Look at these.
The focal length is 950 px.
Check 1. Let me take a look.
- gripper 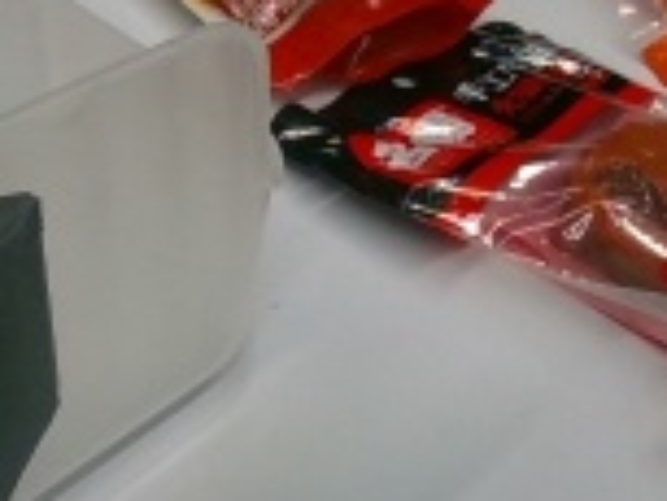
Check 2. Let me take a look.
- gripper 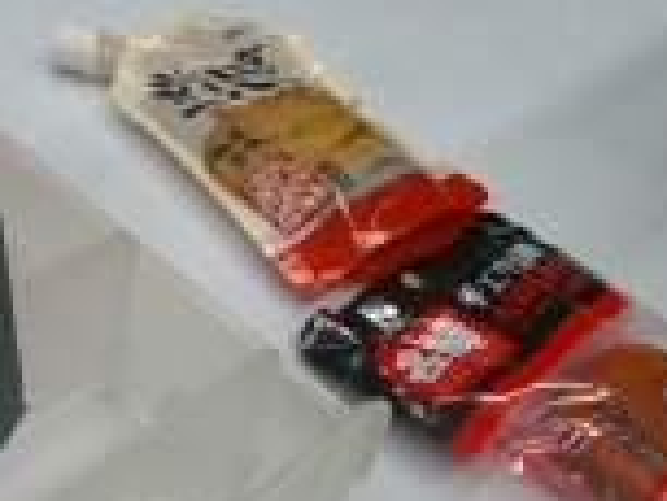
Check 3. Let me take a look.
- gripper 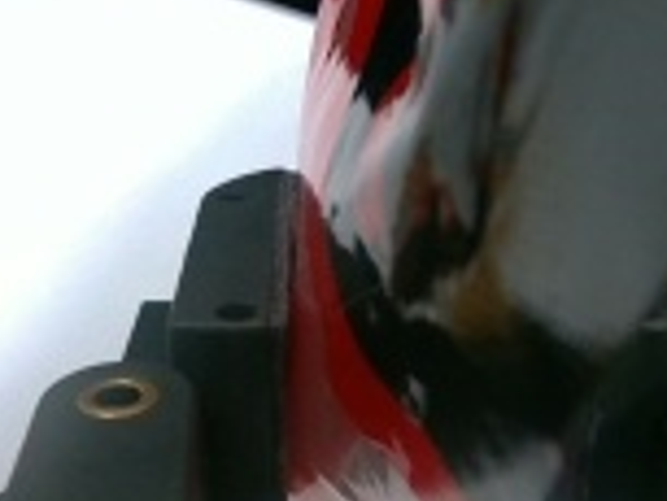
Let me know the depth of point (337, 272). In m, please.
0.088 m.
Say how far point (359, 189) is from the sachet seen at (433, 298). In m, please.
0.014 m.
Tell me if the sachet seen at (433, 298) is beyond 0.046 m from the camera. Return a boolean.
True
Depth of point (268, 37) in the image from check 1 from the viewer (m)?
0.292 m.
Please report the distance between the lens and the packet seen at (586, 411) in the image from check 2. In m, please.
0.278 m.
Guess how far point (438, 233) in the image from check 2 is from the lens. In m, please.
0.335 m.
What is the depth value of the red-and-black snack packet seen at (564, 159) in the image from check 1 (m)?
0.248 m.
